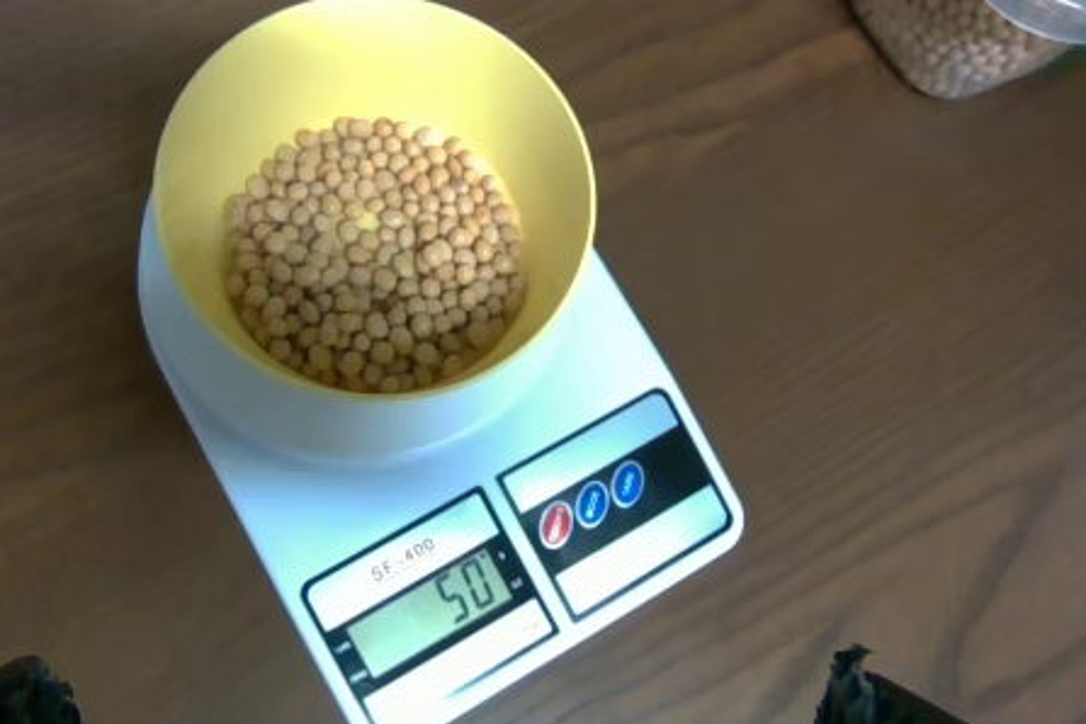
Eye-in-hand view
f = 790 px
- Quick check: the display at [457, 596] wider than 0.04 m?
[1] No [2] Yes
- 1
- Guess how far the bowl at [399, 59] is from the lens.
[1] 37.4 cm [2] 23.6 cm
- 2
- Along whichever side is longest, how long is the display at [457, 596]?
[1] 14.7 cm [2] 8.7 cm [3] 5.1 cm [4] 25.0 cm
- 3
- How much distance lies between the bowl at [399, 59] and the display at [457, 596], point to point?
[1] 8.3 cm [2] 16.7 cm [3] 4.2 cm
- 2
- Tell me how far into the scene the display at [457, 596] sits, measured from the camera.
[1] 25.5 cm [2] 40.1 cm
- 1
